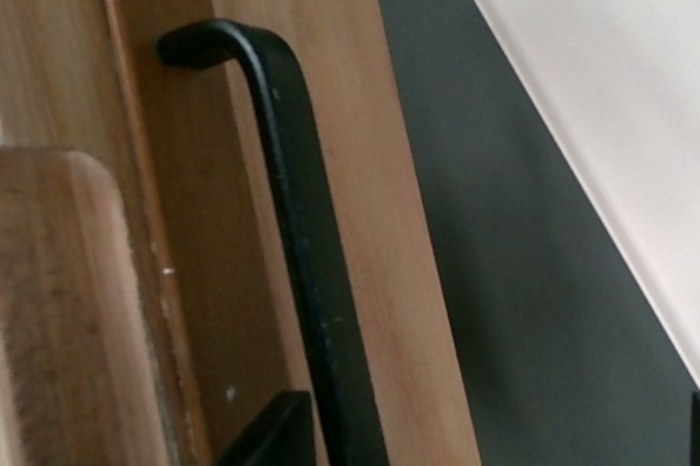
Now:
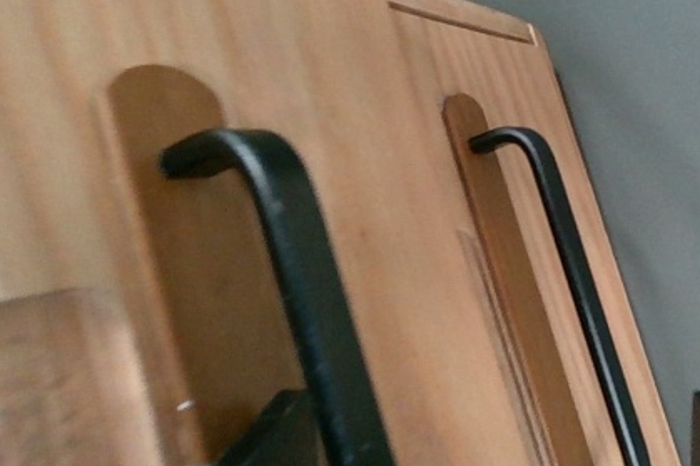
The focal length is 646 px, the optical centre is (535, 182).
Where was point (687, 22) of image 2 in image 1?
hidden
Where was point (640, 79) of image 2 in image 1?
hidden
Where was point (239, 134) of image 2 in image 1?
moved
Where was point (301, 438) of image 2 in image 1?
on the gripper
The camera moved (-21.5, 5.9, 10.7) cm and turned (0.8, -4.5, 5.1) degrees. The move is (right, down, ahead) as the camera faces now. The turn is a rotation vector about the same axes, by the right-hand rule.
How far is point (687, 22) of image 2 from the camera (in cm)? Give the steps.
In image 1: hidden, so can't triangulate
Depth by eye ≈ 36.4 cm
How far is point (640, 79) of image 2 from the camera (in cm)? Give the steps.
In image 1: hidden, so can't triangulate
Depth by eye ≈ 37.9 cm
